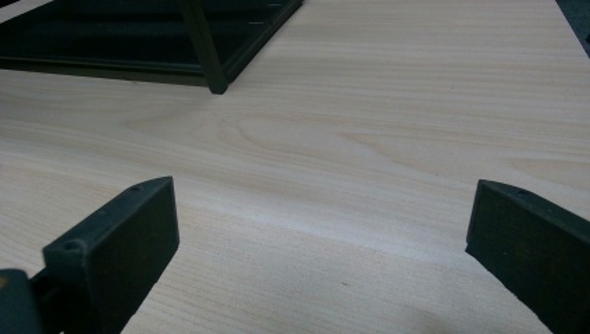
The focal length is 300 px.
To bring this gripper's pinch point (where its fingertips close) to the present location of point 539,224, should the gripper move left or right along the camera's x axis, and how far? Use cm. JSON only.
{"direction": "right", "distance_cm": 4.9}

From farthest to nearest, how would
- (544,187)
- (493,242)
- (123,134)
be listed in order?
(123,134)
(544,187)
(493,242)

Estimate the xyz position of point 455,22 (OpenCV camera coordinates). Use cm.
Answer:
(18.8, -16.8, 35.0)

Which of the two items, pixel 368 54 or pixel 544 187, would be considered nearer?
pixel 544 187

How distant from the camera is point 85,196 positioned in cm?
23.8

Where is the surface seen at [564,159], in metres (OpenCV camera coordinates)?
(0.182, -0.005, 0.203)

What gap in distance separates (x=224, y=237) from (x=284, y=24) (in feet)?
1.09

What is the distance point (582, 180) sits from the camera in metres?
0.19

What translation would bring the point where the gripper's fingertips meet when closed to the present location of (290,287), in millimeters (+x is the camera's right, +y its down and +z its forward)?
(-11, 61, 57)

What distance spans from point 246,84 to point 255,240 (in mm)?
191

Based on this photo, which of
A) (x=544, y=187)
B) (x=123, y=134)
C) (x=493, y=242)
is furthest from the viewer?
(x=123, y=134)

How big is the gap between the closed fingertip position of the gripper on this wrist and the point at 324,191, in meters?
0.10

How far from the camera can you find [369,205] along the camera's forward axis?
0.20 m

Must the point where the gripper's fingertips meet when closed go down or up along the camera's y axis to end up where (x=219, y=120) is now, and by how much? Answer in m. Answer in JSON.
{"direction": "up", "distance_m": 0.050}

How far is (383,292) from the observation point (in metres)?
0.16

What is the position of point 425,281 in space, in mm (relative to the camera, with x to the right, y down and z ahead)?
(71, 62, 163)

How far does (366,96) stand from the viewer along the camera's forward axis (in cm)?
28.3

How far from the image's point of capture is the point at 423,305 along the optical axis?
0.508ft

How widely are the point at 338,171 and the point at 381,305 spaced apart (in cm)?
9.7

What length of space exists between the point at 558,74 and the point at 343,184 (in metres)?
0.23

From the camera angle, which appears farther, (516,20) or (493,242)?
(516,20)

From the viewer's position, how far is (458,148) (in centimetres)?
22.4

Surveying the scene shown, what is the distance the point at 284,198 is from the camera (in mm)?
214

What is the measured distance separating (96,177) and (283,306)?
0.637 ft

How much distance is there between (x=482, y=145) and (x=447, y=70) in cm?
10.4

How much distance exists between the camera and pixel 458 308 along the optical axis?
5.97 inches

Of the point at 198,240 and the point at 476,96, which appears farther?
the point at 476,96
